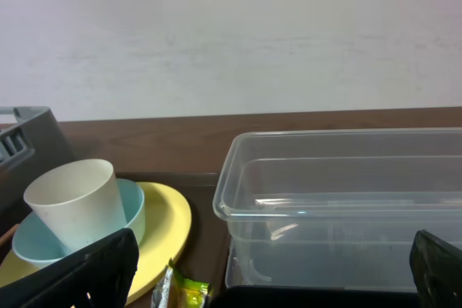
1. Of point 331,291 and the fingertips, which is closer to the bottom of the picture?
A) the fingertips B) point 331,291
B) point 331,291
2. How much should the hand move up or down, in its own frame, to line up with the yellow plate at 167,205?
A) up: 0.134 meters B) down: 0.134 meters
B) down: 0.134 meters
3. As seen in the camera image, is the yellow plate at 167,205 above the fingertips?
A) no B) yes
B) yes
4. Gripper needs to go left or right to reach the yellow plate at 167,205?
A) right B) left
B) left
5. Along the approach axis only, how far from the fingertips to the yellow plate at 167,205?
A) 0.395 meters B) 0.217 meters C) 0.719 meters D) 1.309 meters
B) 0.217 meters
